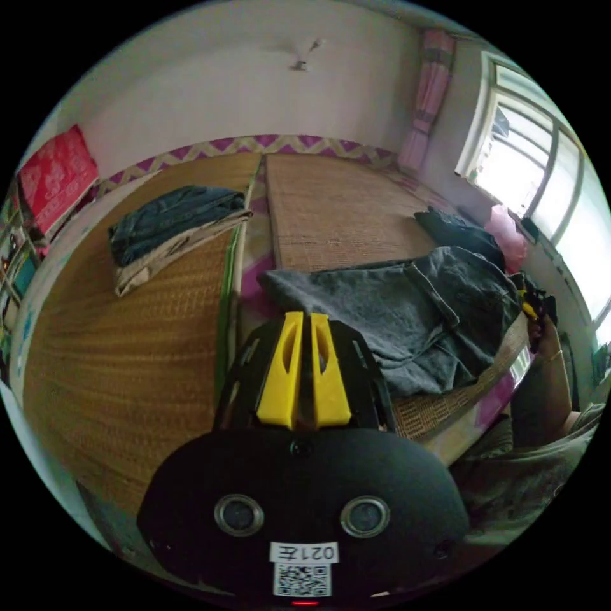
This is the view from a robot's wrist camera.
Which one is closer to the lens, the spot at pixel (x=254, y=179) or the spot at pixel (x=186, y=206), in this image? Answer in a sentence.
In the depth comparison of the spot at pixel (x=254, y=179) and the spot at pixel (x=186, y=206), the closer one is the spot at pixel (x=186, y=206).

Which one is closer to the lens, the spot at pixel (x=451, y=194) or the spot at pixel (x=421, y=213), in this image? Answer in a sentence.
In the depth comparison of the spot at pixel (x=451, y=194) and the spot at pixel (x=421, y=213), the closer one is the spot at pixel (x=421, y=213).

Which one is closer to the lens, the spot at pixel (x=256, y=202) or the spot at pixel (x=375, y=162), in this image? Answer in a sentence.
In the depth comparison of the spot at pixel (x=256, y=202) and the spot at pixel (x=375, y=162), the closer one is the spot at pixel (x=256, y=202).

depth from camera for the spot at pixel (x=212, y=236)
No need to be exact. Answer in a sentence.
The depth at the spot at pixel (x=212, y=236) is 16 inches.

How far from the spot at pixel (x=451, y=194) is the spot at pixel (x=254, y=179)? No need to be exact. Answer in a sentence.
Going straight from the spot at pixel (x=254, y=179) to the spot at pixel (x=451, y=194) covers 68 inches.

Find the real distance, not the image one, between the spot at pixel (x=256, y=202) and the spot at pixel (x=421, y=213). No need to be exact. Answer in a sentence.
distance from the spot at pixel (x=256, y=202) to the spot at pixel (x=421, y=213) is roughly 28 inches

